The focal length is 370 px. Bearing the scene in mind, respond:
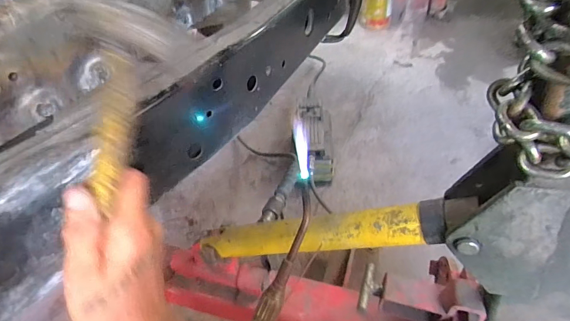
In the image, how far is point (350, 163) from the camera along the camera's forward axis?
1.248 m

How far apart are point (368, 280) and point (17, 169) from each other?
532 mm

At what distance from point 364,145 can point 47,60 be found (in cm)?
112.5

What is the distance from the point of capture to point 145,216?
0.885ft

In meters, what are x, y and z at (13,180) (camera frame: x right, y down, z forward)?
(-0.211, 0.016, 0.288)

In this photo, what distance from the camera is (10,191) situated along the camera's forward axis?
28.3cm

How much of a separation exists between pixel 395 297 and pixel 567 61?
0.439m

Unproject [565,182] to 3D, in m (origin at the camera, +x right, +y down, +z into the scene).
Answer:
(0.268, 0.021, 0.348)

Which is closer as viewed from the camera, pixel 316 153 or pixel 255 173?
pixel 316 153

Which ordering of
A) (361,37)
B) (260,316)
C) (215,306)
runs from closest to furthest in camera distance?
(260,316) → (215,306) → (361,37)

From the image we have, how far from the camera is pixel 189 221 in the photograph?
1124 millimetres

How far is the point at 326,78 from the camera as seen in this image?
5.173 feet

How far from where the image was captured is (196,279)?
767 millimetres

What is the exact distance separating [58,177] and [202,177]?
950 millimetres

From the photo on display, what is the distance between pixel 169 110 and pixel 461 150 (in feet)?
3.746

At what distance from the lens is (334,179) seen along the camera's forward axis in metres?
1.191

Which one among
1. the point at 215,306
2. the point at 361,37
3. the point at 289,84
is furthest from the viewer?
the point at 361,37

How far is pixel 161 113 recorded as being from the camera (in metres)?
0.377

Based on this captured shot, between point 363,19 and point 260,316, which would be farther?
point 363,19

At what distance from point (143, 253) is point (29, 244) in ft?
0.389

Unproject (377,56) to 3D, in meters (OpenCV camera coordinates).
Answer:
(0.435, -0.490, 1.729)

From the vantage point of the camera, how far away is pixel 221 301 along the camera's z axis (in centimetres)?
75.8

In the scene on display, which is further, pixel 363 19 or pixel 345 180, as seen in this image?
pixel 363 19
